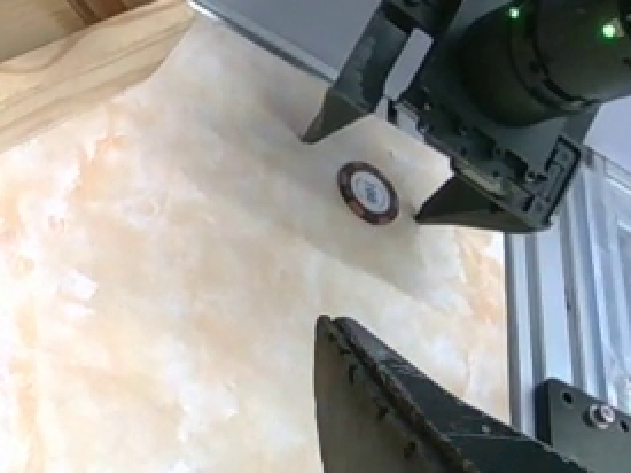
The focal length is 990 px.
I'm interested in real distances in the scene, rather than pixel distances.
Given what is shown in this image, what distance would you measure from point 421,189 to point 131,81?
193 mm

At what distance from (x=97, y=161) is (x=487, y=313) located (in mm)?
242

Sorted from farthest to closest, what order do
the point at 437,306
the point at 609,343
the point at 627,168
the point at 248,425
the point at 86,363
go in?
the point at 627,168
the point at 609,343
the point at 437,306
the point at 248,425
the point at 86,363

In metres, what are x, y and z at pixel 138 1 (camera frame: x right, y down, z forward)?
(-0.084, -0.112, 0.463)

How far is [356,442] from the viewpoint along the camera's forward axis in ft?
0.41

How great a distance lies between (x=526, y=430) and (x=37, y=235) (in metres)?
0.28

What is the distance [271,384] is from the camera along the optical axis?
0.46m

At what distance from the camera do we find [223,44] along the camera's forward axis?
556mm

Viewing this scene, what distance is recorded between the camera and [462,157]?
0.48 meters

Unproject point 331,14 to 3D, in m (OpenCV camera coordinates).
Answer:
(0.008, -0.135, 0.613)

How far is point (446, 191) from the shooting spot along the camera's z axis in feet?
1.84

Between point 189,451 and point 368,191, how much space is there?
0.21 metres

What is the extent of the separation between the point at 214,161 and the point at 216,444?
15.1 centimetres

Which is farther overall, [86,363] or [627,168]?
[627,168]

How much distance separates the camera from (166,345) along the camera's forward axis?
0.43m

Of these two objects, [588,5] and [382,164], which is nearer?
[588,5]

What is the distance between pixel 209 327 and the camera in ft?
1.47

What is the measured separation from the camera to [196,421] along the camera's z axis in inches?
16.48

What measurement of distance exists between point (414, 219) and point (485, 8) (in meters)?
0.14

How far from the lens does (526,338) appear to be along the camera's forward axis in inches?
22.95

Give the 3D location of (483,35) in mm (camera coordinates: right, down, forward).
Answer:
(72, -90, 463)

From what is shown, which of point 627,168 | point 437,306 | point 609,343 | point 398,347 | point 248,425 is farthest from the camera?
point 627,168

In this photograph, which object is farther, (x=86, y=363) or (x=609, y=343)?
(x=609, y=343)
